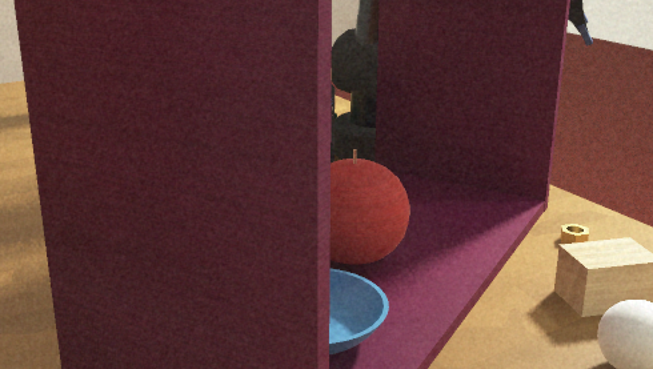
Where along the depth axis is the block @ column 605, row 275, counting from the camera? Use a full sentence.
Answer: In this image, the depth of the block @ column 605, row 275 is roughly 524 millimeters.
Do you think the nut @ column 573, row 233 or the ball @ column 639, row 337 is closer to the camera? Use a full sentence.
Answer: From the camera's viewpoint, the closer of the nut @ column 573, row 233 and the ball @ column 639, row 337 is the ball.
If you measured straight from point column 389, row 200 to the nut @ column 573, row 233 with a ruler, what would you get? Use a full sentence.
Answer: The nut @ column 573, row 233 lies at a distance from point column 389, row 200 of about 170 millimeters.
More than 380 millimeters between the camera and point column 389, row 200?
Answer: yes
